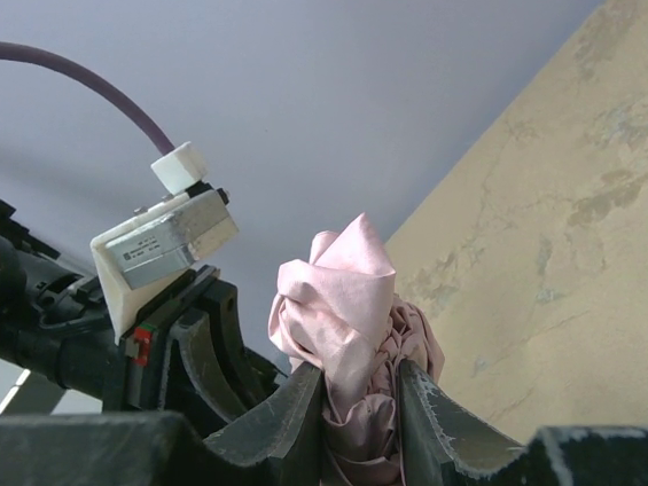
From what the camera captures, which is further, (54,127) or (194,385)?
(54,127)

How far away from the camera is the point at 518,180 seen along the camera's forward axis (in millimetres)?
451

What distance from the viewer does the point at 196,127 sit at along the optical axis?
2.218 feet

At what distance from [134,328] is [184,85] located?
1.577ft

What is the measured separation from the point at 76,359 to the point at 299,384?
19.3 cm

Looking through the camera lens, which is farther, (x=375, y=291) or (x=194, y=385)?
(x=194, y=385)

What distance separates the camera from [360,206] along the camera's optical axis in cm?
70.5

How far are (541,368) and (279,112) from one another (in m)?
0.47

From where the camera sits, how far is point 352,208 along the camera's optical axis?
2.321ft

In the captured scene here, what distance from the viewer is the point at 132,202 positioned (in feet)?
2.47

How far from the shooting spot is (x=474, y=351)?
14.46 inches

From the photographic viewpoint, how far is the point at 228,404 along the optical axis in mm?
266

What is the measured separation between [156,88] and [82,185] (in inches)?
7.91

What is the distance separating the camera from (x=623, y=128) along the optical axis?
35.0 centimetres

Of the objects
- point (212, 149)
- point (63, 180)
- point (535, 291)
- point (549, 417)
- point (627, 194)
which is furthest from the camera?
point (63, 180)

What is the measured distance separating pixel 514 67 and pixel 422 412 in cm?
57.5

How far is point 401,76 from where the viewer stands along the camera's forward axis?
59.9 cm

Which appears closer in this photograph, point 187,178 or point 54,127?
point 187,178

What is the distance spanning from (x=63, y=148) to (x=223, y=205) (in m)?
0.59

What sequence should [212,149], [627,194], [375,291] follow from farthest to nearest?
[212,149], [627,194], [375,291]

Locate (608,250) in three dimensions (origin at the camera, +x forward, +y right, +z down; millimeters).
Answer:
(295, 178, 5)

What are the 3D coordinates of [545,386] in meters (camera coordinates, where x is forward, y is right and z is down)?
(0.282, 0.130, 0.085)

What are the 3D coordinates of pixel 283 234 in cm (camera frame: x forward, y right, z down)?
(74.9, -5.8, -1.3)
